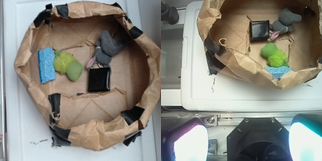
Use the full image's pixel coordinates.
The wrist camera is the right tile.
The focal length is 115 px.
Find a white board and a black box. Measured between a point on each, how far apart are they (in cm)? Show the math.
White board: at (253, 91), depth: about 28.8 cm
Black box: at (259, 29), depth: about 26.8 cm
Difference in the image plane: about 14.8 cm
Depth difference = 28.8 - 26.8 = 2.0 cm
Straight-line distance = sqrt(difference in the image plane^2 + depth difference^2) = sqrt(14.8^2 + 2.0^2) = 14.9 cm
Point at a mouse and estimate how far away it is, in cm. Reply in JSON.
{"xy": [286, 21], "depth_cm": 25.4}
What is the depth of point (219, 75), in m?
0.292
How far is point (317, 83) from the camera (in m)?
0.288
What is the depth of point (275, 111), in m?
0.288
